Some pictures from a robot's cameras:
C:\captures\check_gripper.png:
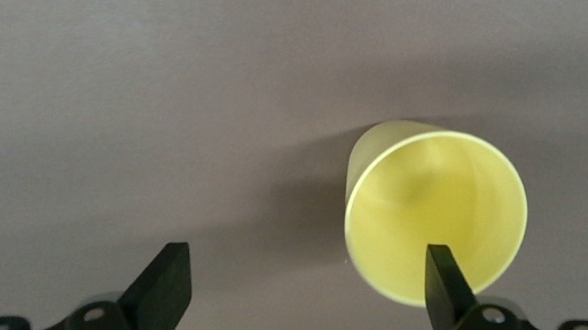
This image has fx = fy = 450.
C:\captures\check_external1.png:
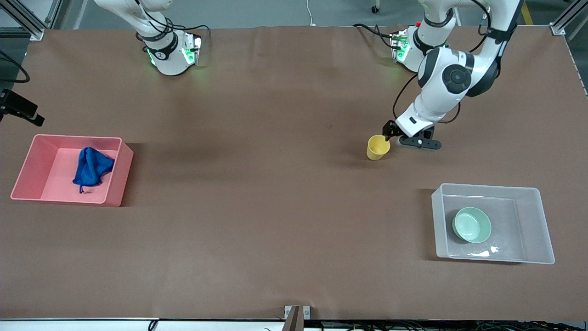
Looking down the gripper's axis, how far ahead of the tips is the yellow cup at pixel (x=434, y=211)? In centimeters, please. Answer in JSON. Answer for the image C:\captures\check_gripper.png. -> {"estimate_cm": 8.4}
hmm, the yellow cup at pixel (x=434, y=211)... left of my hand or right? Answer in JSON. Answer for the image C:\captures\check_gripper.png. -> {"estimate": "right"}
